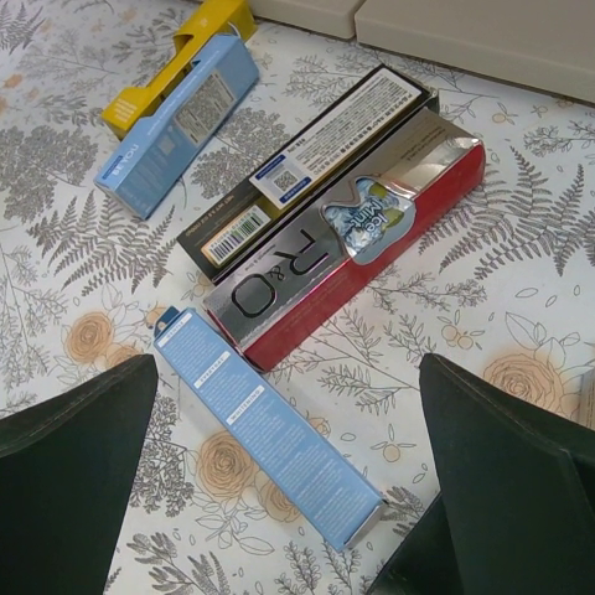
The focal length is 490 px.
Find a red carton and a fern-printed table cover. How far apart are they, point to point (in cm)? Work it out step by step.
Red carton: at (382, 203), depth ≈ 28.4 cm
Fern-printed table cover: at (553, 269), depth ≈ 28.1 cm
Difference in the image plane ≈ 10.6 cm
Depth difference = 28.4 − 28.1 = 0.3 cm
Total distance = √(difference in the image plane² + depth difference²) = √(10.6² + 0.3²) = 10.6 cm
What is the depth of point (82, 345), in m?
0.36
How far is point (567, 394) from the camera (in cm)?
25.4
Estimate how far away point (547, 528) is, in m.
0.07
